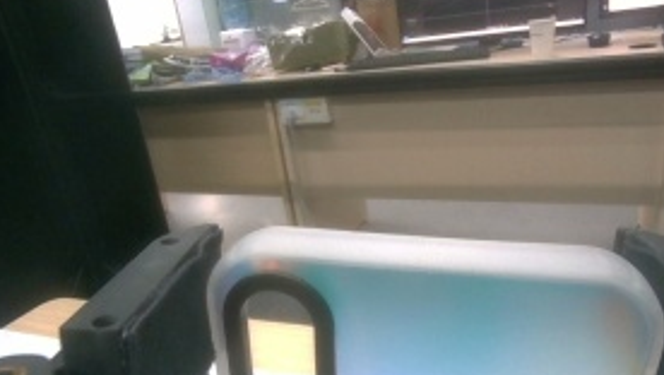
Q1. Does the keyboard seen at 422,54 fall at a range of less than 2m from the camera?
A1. yes

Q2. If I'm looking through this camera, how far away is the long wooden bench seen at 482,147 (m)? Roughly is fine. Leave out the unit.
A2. 1.6

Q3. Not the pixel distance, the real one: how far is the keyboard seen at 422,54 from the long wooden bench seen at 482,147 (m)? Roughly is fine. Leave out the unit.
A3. 0.4

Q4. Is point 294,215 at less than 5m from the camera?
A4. yes

